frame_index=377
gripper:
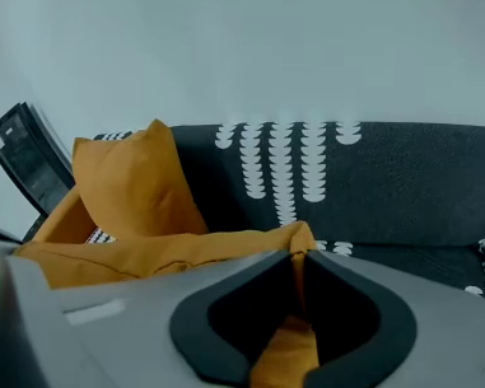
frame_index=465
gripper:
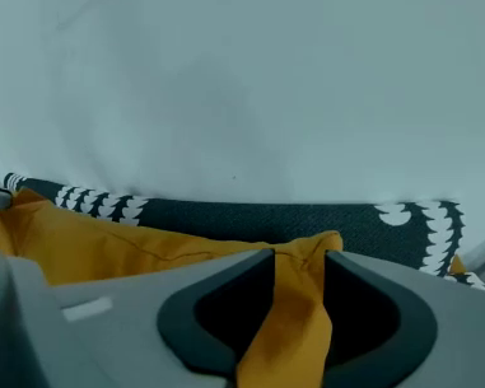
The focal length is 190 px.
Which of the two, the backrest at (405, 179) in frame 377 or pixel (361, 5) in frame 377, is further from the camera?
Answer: The backrest at (405, 179) in frame 377.
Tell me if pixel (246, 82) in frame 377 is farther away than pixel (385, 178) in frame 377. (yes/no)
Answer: Yes.
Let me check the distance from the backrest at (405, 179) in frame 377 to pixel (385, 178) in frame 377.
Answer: 1.5 inches.
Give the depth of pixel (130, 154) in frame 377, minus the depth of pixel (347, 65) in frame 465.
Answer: 7.7 inches.
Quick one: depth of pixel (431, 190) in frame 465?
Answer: 6.8 inches.
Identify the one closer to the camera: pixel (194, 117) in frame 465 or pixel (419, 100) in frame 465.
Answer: Pixel (419, 100) in frame 465.
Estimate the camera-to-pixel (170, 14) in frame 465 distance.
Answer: 5.3 inches.
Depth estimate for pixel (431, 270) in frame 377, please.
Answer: 11.8 inches.
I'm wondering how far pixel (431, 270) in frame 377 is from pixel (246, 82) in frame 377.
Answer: 23.2 inches.
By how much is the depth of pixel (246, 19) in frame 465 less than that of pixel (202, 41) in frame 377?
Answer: 7.5 inches.
